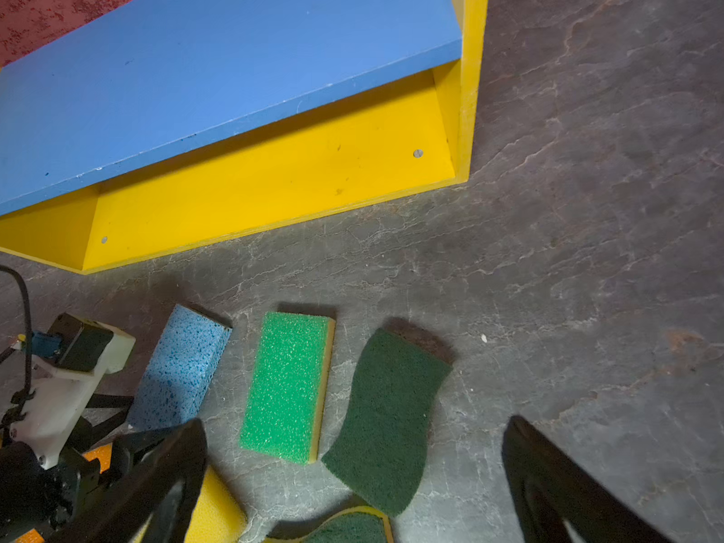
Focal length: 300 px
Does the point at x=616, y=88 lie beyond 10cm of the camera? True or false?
true
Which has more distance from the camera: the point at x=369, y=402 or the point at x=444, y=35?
Looks like the point at x=369, y=402.
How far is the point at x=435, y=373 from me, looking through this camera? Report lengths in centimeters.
Around 24.0cm.
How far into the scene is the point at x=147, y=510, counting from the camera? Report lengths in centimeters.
That's 6.9cm.
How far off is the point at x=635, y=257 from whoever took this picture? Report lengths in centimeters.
Roughly 24.9cm from the viewpoint.
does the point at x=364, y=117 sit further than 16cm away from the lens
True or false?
true
